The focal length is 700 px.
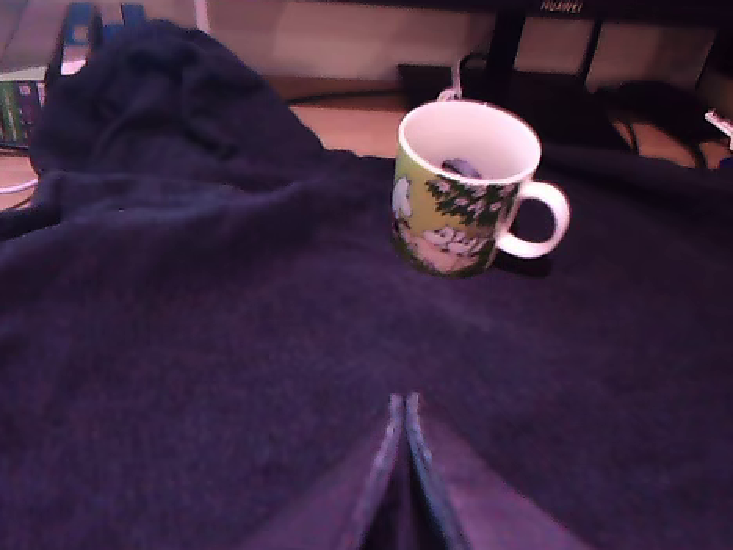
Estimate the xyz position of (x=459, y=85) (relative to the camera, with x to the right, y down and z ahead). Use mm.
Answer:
(78, -158, 585)

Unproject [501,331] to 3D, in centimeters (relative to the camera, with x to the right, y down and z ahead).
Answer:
(7.6, 3.1, 39.4)

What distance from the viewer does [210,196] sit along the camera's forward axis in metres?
0.41

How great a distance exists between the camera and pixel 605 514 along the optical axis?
312 millimetres

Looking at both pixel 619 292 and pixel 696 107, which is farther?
pixel 696 107

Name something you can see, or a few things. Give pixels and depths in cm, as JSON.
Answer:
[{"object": "blanket-covered bench", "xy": [182, 350], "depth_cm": 35.1}, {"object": "cup", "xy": [461, 188], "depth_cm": 38.2}]

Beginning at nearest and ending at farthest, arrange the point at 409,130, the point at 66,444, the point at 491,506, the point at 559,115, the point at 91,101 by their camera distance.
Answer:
1. the point at 491,506
2. the point at 66,444
3. the point at 409,130
4. the point at 91,101
5. the point at 559,115

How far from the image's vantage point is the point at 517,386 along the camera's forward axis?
0.36 meters

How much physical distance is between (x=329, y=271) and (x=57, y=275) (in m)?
0.15

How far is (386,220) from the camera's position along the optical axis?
1.520 ft

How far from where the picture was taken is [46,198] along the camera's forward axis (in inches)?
14.63

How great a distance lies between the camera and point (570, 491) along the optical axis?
0.32 meters

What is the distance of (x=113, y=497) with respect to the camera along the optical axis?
0.29 meters

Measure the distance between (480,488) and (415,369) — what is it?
0.27 meters

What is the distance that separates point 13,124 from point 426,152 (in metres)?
0.28

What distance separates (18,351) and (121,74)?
227 millimetres

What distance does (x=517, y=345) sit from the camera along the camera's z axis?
0.39 m

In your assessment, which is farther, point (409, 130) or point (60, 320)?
point (409, 130)
